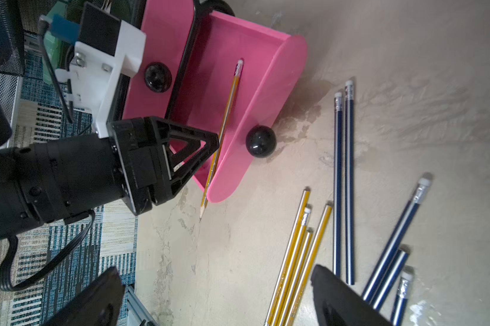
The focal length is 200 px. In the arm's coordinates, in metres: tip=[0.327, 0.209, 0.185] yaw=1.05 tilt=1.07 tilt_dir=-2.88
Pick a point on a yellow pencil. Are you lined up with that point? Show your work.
Yellow pencil: pixel (240, 62)
Where the gripper would land if lowered vertically: (352, 246)
Gap right in the image: about -0.074 m
Gap up in the image: about 0.201 m
Image right, in the arm's axes = (cos(yaw), sin(yaw)) = (cos(1.05), sin(1.05)) = (0.498, 0.867)
Image up, in the arm's axes = (-sin(yaw), cos(yaw)) = (-0.867, 0.498)
Move = gap right * image right + gap up * image up = -0.074 * (0.498, 0.867) + 0.201 * (-0.867, 0.498) = (-0.211, 0.036) m
Target = tip + move = (0.327, 0.209) + (-0.211, 0.036) = (0.116, 0.245) m
Distance to move = sqrt((-0.211)^2 + 0.036^2) = 0.214 m
Lined up (within 0.02 m)? 0.214 >= 0.02, so no
